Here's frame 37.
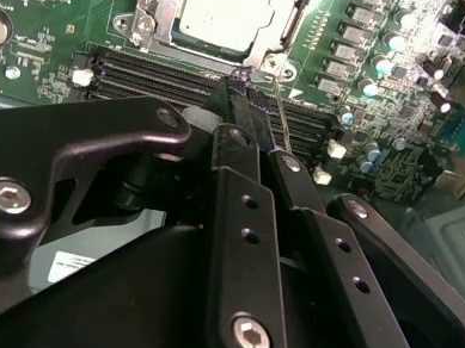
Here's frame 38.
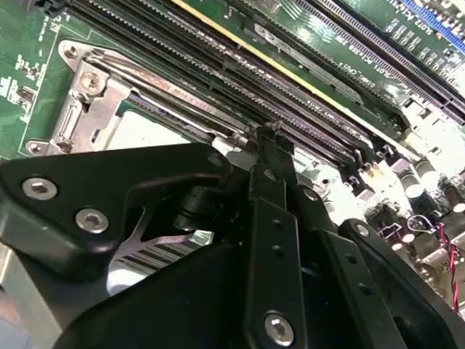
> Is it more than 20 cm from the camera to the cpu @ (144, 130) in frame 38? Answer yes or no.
no
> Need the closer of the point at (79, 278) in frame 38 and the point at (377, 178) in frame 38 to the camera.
point at (79, 278) in frame 38
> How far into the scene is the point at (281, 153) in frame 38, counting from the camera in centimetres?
14.9
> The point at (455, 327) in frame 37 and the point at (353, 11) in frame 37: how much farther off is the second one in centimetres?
13.9
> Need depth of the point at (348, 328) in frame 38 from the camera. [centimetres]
7.5
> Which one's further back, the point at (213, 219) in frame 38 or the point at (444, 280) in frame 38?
point at (444, 280) in frame 38
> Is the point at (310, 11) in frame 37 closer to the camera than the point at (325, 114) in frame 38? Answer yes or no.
no
